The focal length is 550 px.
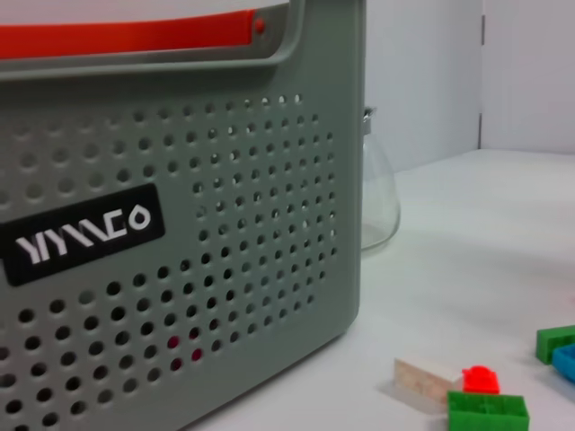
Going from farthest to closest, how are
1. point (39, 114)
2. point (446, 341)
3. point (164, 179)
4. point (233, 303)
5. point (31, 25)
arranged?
point (31, 25) → point (446, 341) → point (233, 303) → point (164, 179) → point (39, 114)

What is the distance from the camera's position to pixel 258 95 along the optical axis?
235 millimetres

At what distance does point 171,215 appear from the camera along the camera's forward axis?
8.45 inches

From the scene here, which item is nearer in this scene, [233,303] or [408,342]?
[233,303]

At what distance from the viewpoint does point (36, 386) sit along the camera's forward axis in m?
0.191

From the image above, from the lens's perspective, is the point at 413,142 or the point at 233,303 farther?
the point at 413,142

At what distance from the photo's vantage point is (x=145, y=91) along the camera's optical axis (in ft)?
0.650

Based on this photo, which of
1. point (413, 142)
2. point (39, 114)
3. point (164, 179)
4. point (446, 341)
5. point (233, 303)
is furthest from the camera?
point (413, 142)

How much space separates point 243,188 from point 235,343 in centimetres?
7.1

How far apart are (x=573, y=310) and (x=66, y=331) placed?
0.292m

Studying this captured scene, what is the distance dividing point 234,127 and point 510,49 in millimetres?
733

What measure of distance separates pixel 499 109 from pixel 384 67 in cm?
26.0

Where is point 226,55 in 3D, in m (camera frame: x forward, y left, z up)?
(0.408, 0.041, 0.122)

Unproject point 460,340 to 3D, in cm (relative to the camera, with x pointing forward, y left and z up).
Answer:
(31.2, -10.1, -6.9)

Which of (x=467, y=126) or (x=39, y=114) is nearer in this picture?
(x=39, y=114)

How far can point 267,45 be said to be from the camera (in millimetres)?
376

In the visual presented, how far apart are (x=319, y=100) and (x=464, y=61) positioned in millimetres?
647

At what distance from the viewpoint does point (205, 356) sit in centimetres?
23.7

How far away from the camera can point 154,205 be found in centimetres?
20.9

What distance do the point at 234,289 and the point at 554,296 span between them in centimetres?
22.9

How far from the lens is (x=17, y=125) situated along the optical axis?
172 millimetres

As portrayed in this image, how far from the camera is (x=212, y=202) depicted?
22.7 centimetres

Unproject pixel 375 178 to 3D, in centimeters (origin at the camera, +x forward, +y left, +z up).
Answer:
(45.4, -7.7, 3.4)
